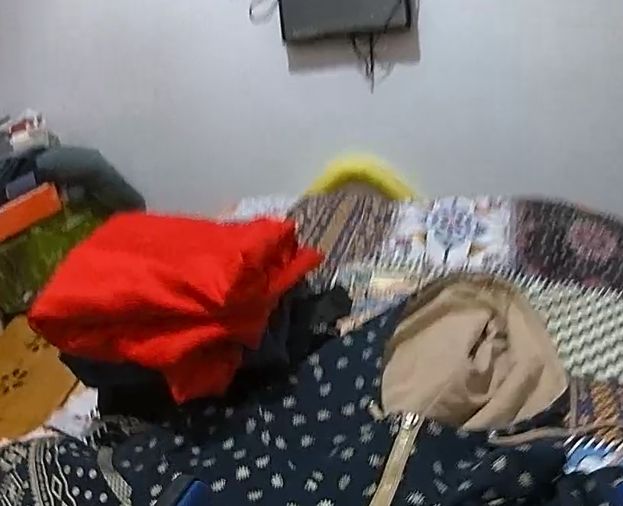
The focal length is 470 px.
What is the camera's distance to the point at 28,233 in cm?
142.6

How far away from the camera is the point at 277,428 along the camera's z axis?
387 millimetres

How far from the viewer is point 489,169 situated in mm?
1425

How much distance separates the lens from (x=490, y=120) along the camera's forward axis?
4.481 feet

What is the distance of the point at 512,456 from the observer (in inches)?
11.74

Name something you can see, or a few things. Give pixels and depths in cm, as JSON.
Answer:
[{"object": "tan-lined hood", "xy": [482, 358], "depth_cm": 41.9}, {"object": "jacket", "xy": [169, 297], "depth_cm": 38.5}]

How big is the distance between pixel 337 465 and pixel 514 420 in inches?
6.30

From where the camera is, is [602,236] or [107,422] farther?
[602,236]

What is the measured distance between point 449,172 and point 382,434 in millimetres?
1248

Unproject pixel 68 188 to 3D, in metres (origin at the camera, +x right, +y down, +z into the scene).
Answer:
(-0.886, -0.268, 1.552)

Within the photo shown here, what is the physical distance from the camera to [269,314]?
408 millimetres

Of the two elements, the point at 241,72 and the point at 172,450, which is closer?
the point at 172,450

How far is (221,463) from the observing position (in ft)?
1.198

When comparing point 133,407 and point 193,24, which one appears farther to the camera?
point 193,24

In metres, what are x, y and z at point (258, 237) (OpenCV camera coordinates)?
(-0.051, -0.016, 0.456)

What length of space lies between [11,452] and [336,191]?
130.0 centimetres

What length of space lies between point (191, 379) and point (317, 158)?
1.262 metres

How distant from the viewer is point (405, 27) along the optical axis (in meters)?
1.279
